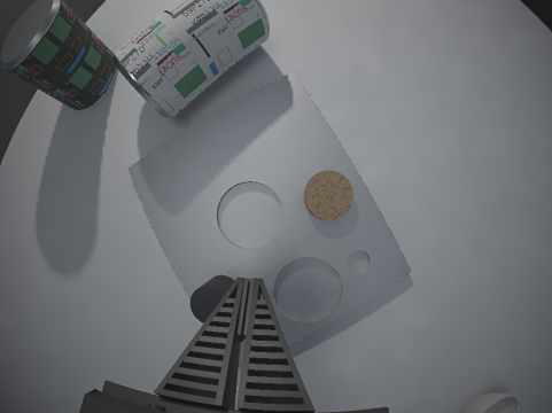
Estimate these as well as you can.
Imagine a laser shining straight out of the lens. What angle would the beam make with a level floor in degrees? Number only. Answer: 86
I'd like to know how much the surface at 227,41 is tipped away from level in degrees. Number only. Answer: 66
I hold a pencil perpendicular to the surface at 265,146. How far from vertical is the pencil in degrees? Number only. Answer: 0
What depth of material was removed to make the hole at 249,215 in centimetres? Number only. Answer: 0.5
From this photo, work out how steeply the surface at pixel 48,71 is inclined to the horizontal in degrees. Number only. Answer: 90
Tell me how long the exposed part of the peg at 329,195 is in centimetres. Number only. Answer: 0.9
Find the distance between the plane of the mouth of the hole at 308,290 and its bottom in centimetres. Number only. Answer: 0.6
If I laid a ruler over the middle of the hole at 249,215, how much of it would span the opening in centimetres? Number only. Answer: 5.1
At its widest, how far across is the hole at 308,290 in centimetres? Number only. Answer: 5.2
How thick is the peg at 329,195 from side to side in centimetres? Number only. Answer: 3.6
